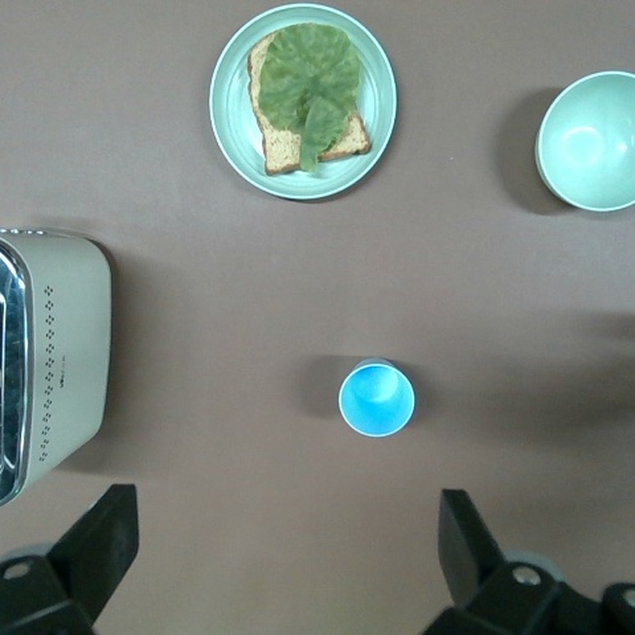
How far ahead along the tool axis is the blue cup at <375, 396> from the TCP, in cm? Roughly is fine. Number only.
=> 43
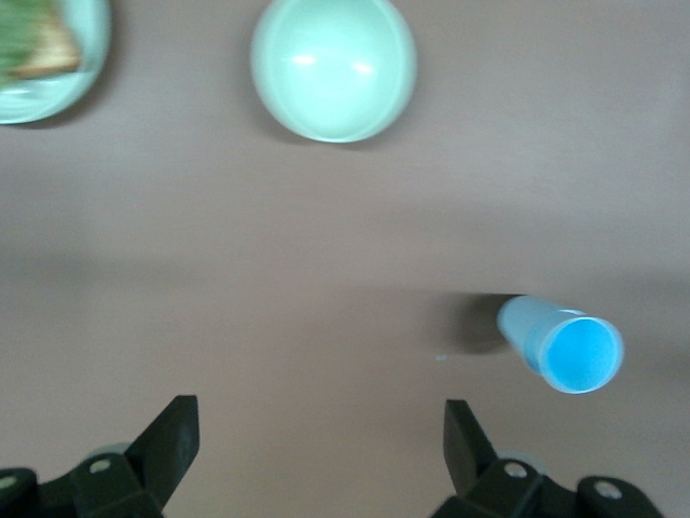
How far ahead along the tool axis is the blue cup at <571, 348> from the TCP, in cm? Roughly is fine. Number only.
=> 25
